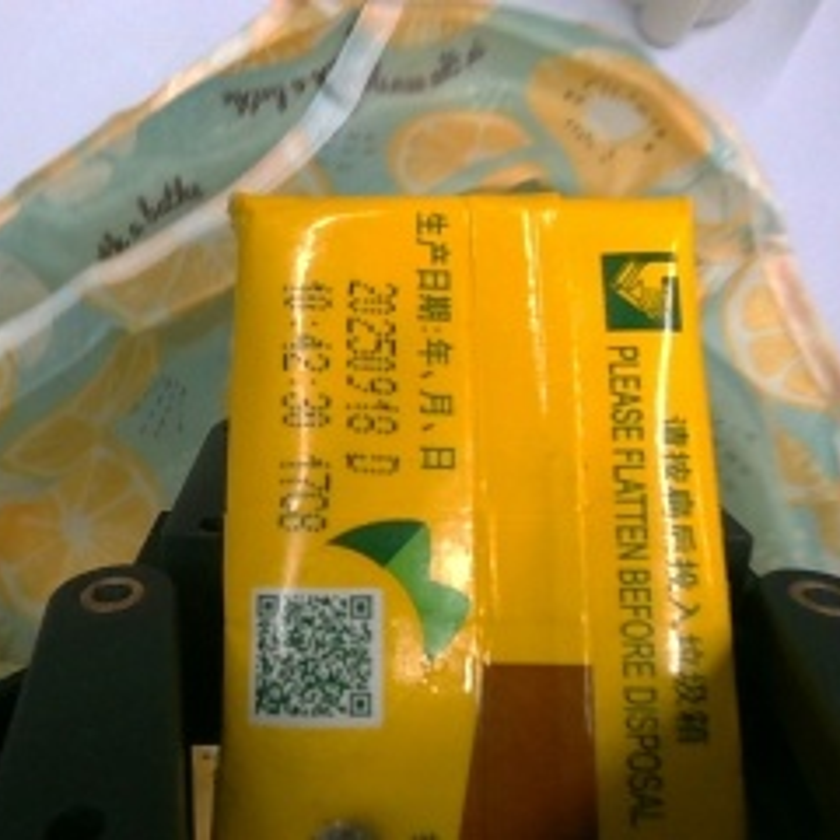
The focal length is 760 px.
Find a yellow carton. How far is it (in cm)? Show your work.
Pixel: (481, 677)
Opposite edges: (229, 518), (715, 518)
Size in the image = 715 - 229 = 486 px
Actual size ≈ 4.6 cm
Depth = focal length · actual size / size in the image = 760 · 4.6 / 486 = 7.2 cm
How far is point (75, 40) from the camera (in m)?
0.233
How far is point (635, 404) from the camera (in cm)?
7.4
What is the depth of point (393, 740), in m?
0.065
